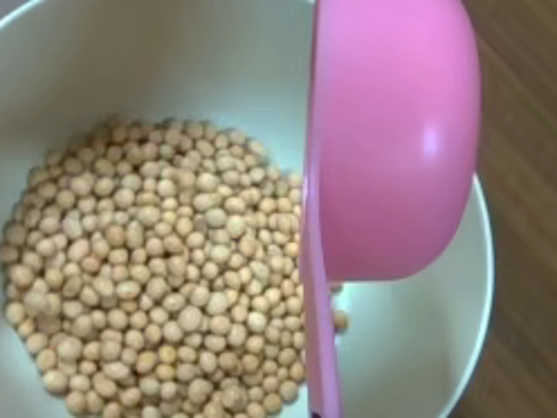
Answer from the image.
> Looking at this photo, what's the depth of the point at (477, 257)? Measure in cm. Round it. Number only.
23
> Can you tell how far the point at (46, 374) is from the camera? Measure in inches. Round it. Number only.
9
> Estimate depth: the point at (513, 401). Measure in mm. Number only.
328
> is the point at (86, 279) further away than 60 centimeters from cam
No
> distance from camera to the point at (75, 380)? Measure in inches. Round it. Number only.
9
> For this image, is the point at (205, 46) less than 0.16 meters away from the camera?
No
